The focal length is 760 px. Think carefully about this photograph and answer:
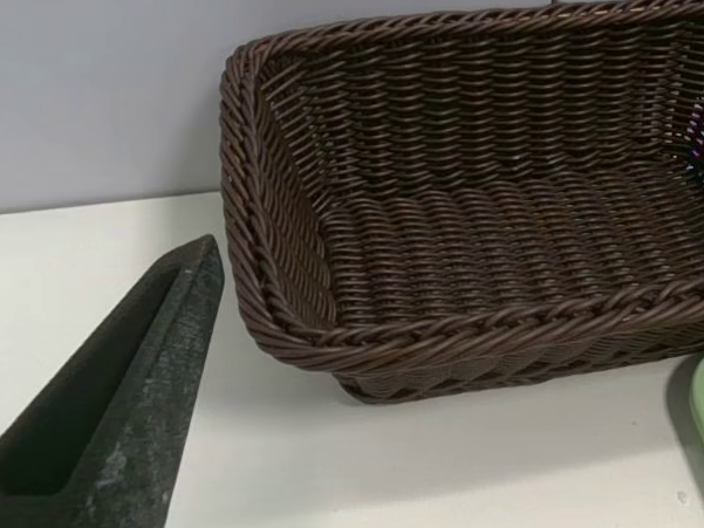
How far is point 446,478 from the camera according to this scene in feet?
1.111

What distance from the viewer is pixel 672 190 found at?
0.431 m

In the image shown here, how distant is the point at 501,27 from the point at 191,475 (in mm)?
266

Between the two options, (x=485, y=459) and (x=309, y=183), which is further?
(x=309, y=183)

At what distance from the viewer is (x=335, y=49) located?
1.260ft

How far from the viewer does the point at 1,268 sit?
43.8 centimetres

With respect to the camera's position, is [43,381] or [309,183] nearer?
[43,381]

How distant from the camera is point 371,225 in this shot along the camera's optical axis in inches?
16.80

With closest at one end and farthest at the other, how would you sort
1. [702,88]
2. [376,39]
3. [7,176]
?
[376,39] < [702,88] < [7,176]

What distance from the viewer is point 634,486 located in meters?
0.328

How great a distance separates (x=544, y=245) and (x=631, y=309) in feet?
0.459

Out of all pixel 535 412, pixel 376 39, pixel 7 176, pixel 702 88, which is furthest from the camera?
pixel 7 176

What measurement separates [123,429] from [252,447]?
0.925 ft

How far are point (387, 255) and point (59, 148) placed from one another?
0.623 feet

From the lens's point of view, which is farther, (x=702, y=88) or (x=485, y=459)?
(x=702, y=88)

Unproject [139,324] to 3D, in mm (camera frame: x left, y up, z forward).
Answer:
(27, -8, 99)

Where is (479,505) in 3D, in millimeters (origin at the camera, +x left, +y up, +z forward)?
(-57, -107, 330)

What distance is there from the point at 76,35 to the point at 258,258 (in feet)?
0.553

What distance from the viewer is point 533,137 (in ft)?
1.417

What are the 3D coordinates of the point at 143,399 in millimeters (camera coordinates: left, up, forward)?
(24, -16, 89)

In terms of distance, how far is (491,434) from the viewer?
0.350 m

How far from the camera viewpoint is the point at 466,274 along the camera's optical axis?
15.78 inches
